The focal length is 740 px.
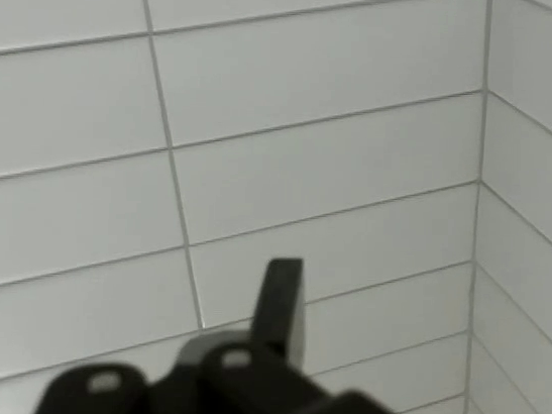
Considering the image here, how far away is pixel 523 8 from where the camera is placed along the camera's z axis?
1.431ft

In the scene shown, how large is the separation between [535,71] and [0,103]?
30.9cm

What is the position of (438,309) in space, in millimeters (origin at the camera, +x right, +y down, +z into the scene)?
(132, 83, 589)

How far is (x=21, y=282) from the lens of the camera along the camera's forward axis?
0.48m

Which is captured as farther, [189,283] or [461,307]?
[461,307]

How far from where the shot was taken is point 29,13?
40.9cm

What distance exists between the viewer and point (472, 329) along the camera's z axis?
1.984 ft

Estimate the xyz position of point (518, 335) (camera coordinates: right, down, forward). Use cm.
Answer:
(18.1, 9.6, 53.5)

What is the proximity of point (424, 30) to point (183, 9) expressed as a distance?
0.15m

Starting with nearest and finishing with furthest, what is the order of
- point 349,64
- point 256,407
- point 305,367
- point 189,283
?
point 256,407
point 349,64
point 189,283
point 305,367

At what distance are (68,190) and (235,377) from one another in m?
0.37

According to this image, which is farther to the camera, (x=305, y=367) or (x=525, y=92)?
(x=305, y=367)

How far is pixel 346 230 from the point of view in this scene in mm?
528

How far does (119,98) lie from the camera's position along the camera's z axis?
0.44 m

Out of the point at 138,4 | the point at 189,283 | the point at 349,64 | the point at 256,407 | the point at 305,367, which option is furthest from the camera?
the point at 305,367

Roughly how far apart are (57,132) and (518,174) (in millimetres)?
292

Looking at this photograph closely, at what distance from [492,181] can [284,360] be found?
0.43 m

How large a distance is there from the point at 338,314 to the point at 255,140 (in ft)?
0.54

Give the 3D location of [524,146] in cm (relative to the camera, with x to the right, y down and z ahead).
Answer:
(16.3, -4.0, 47.0)

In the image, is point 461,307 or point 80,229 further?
point 461,307

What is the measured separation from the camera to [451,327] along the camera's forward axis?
0.60m

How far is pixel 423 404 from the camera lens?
2.084ft

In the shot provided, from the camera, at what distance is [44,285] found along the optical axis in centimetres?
49.0
